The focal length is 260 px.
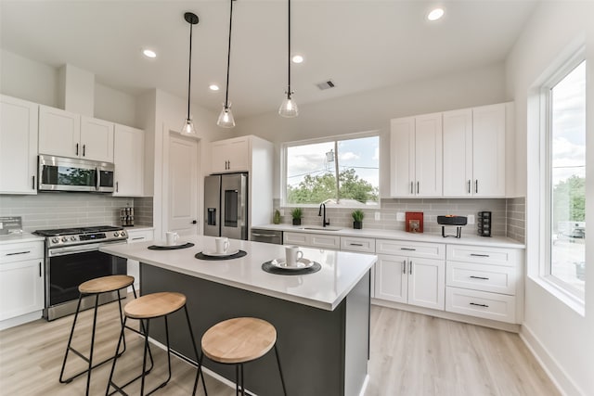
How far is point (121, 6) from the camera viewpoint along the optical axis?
86.7 inches

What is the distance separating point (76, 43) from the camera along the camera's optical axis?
273cm

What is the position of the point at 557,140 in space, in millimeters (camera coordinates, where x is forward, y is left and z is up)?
(2154, -2192, 484)

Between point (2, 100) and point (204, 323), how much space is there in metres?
3.12

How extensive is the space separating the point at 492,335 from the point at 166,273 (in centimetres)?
308

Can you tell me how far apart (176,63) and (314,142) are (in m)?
2.20

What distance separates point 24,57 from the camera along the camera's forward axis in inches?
119

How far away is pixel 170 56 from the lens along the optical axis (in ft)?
9.66

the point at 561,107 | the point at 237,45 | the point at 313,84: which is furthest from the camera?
the point at 313,84

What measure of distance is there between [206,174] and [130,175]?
3.84ft

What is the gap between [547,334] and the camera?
200 cm

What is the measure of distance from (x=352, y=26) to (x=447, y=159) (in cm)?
179

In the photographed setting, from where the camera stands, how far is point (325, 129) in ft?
13.6

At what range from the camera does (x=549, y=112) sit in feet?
7.41

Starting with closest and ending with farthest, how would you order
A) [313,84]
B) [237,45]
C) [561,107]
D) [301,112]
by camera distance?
1. [561,107]
2. [237,45]
3. [313,84]
4. [301,112]

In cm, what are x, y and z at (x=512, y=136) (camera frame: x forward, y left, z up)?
(267, -225, 64)

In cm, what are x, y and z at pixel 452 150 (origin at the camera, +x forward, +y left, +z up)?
(296, -180, 55)

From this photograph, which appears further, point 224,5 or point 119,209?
point 119,209

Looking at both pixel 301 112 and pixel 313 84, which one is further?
pixel 301 112

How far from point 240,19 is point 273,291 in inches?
94.9

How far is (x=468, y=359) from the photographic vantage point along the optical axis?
6.88 ft

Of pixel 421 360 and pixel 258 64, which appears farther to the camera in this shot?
pixel 258 64

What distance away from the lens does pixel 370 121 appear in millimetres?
3789
